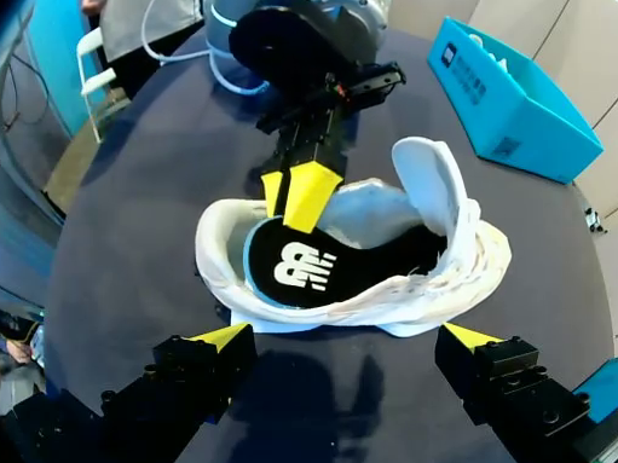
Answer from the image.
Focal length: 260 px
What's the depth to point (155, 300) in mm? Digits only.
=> 222
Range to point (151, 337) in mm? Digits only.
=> 204
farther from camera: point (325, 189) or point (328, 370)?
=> point (328, 370)
